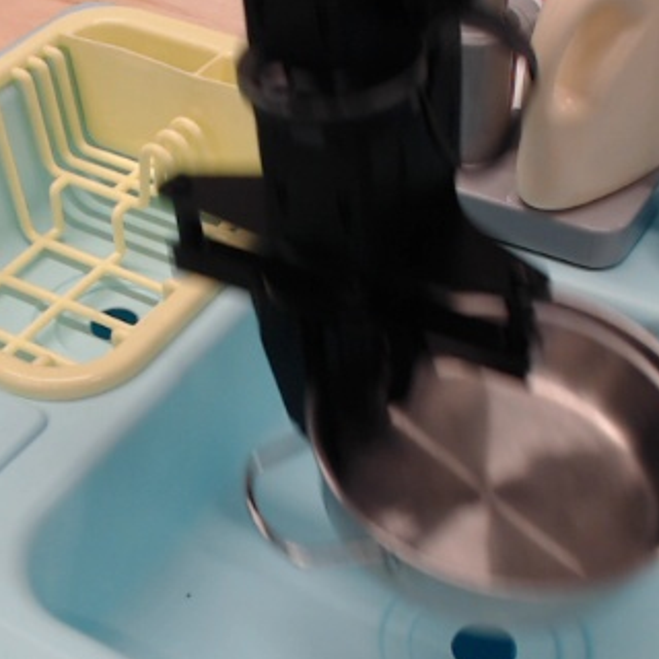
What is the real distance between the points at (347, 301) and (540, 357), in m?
0.049
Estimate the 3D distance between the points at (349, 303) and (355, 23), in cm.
8.0
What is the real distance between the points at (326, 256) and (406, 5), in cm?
6.7
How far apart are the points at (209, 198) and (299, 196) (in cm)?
3.7
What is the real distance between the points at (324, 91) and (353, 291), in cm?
6.4
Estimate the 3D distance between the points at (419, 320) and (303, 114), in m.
0.066
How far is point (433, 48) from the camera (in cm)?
27.3
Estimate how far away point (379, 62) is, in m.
0.254
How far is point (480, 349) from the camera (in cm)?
29.2
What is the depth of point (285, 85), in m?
0.257
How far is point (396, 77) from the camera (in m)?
0.256
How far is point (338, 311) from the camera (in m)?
0.309
